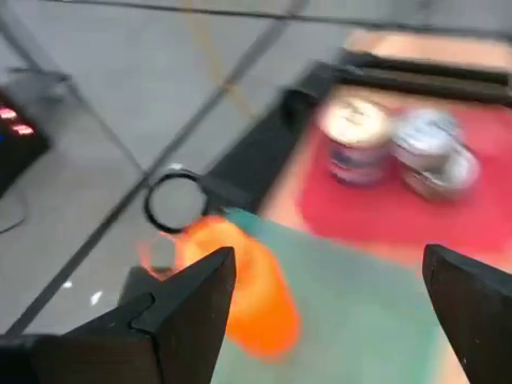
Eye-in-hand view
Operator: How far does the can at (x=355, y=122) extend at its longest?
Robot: Maybe 109 mm.
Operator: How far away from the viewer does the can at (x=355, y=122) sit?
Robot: It's about 425 mm away.
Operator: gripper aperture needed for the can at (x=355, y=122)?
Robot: 70 mm or so.
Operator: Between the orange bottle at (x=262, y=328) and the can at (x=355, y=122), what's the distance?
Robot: Best guess: 265 mm.
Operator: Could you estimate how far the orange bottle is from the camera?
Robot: Roughly 273 mm from the viewpoint.
